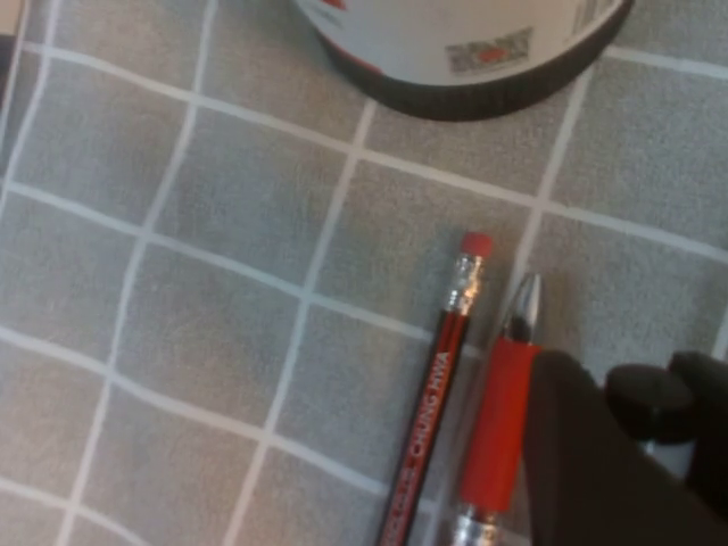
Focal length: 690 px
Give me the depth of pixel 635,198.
16.7 cm
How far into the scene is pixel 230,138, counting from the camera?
18.8 cm
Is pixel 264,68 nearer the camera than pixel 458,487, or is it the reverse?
pixel 458,487
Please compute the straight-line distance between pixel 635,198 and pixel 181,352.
12.4 cm
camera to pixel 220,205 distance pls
18.8 cm
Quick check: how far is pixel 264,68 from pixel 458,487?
14.1 cm
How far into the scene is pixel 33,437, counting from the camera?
19.7 cm
